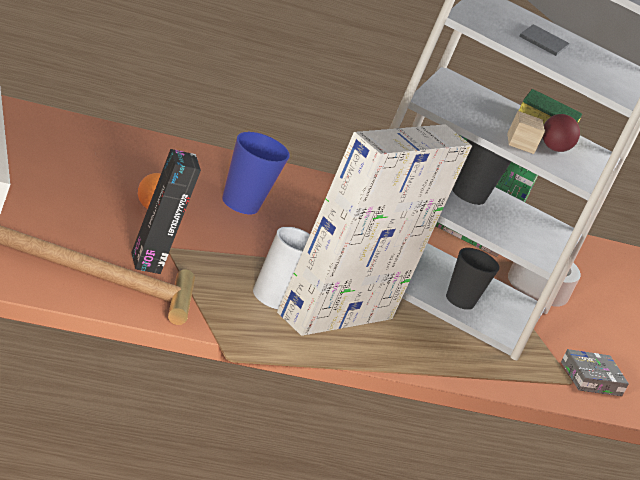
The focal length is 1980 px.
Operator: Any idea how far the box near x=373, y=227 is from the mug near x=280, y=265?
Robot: Approx. 0.15 m.
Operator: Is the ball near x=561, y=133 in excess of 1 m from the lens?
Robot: Yes.
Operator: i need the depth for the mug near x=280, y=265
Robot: Approx. 2.84 m.
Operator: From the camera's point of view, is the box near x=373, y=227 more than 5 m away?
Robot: No.
